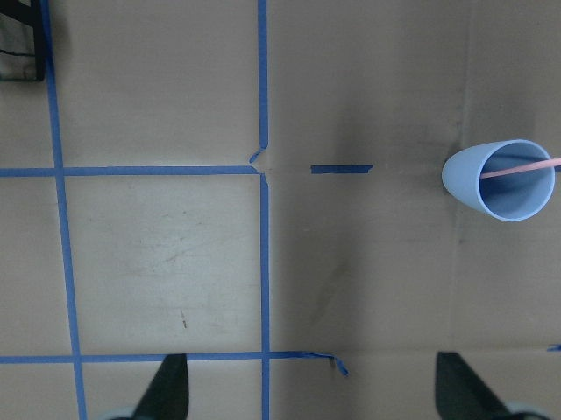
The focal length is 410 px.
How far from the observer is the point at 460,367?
0.130m

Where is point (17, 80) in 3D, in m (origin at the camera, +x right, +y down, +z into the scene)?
(-0.298, -0.144, 0.452)

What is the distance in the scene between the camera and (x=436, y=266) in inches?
20.12

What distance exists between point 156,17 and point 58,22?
10.8 centimetres

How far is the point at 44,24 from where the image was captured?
445mm

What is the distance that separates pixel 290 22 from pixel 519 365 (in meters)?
0.526

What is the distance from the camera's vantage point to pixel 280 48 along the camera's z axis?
0.460 metres

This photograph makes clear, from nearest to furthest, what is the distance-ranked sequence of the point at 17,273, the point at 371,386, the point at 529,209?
the point at 529,209
the point at 17,273
the point at 371,386

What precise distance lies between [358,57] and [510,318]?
385 mm

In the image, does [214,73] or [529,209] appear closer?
[529,209]

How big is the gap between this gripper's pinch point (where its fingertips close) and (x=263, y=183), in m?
0.339

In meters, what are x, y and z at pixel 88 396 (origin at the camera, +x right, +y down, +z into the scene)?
(-0.253, 0.243, 0.524)

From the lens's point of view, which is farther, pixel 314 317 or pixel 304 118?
pixel 314 317

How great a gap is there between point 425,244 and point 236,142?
0.265 metres

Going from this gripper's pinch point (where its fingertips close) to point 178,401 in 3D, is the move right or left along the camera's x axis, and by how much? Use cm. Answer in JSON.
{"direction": "left", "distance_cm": 4.6}

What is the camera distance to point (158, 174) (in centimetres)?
47.9

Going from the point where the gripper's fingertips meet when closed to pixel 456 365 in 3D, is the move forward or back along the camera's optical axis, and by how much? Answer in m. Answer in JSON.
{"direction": "back", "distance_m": 0.029}

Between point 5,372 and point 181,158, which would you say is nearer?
point 181,158

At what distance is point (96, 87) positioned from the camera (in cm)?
45.9

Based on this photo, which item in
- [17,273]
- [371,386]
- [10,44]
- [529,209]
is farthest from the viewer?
[371,386]

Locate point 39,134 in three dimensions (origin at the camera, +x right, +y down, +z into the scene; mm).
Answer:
(-281, -87, 465)

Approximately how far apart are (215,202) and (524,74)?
39.5 centimetres

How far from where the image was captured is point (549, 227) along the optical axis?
50.8 cm

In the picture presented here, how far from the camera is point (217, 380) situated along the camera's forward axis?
52.6 cm

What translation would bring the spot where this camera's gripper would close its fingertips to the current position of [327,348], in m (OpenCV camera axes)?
(0.044, 0.122, 0.364)

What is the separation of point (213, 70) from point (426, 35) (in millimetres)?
246

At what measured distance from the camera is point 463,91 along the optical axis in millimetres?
475
